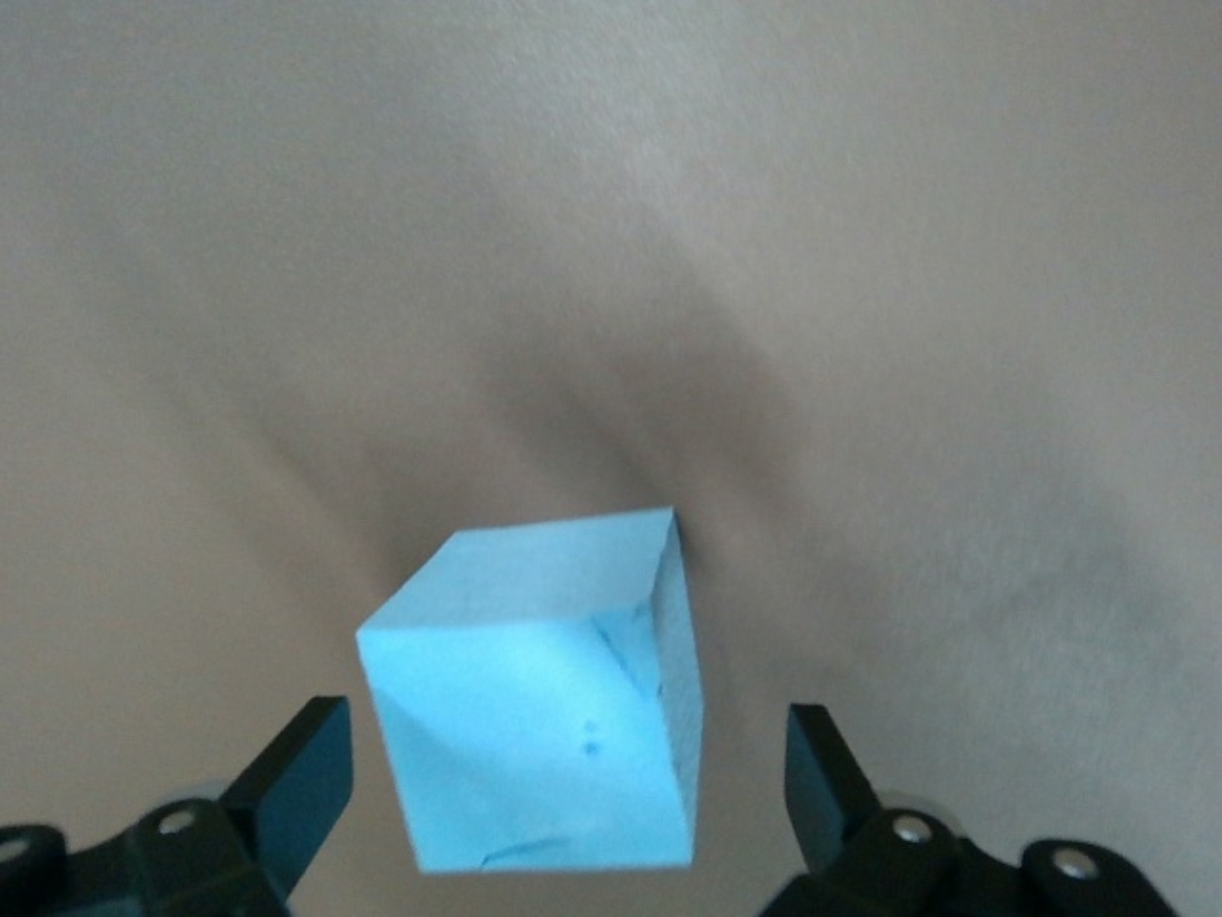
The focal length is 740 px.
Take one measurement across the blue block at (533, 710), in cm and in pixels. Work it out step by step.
Actual size ≈ 8.1 cm
Opposite edges: (513, 527), (551, 867)
Size in the image = sqrt((551 - 513)^2 + (867 - 527)^2) = 342 px
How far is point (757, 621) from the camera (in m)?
0.20
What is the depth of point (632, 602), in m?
0.14
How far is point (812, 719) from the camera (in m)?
0.14
